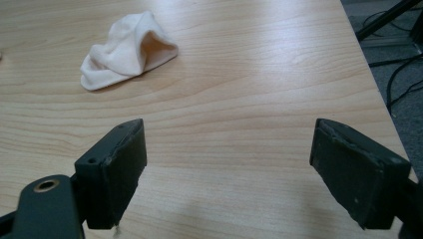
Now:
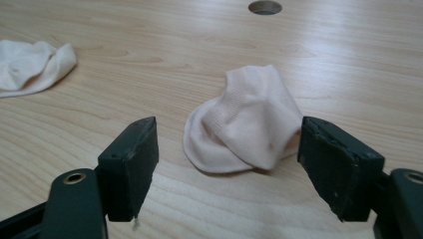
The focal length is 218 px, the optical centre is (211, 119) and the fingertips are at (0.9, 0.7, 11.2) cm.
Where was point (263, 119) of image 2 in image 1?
[135, 43]
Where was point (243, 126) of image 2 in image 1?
[120, 52]
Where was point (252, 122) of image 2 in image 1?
[128, 48]
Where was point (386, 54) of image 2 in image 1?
out of view
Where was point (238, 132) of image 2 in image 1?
[116, 56]
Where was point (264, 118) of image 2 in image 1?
[135, 42]
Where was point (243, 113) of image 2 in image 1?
[122, 44]
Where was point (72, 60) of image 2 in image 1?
out of view
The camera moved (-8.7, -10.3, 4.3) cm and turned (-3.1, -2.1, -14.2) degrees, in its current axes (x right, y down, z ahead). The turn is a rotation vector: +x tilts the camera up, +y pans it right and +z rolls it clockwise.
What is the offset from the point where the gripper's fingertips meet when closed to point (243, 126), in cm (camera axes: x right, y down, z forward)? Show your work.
In image 1: (120, 52)
Lens distortion: small
With the camera's turn undone = (120, 52) rotated by (3.1, 2.1, 14.2) degrees = (148, 20)
Shift in y = 20 − 126 = -106 px
Pixels from centre = 20 − 119 = -99 px
Depth = (focal length × move down − pixels from centre × move ahead) ÷ shift = (218 × (-10.3) − (-99) × 4.3) ÷ (-106) = (-2245.4 − (-425.7)) ÷ (-106) = -1819.7 ÷ (-106) = 17.2 cm
Right of the camera = (x − centre x) × depth ÷ focal length = (243 − 211) × 17.2 ÷ 218 = 2.5 cm
Down from the camera = (y − centre y) × depth ÷ focal length = (126 − 119) × 17.2 ÷ 218 = 0.6 cm
From the fingertips = (right, down, depth) − fingertips = (2.5, 0.6, 17.2) − (0.9, 0.7, 11.2) = (1.6, -0.1, 6.0) cm
Between the fingers? no
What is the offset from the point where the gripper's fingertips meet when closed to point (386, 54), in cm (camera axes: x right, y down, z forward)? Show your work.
In image 1: out of view, so can't triangulate
Estimated depth ≈ 23.7 cm
Right of the camera ≈ 19.3 cm
Down from the camera ≈ -7.2 cm
From the fingertips = (right, down, depth) − fingertips = (19.3, -7.2, 23.7) − (0.9, 0.7, 11.2) = (18.4, -7.9, 12.5) cm
Between the fingers? no
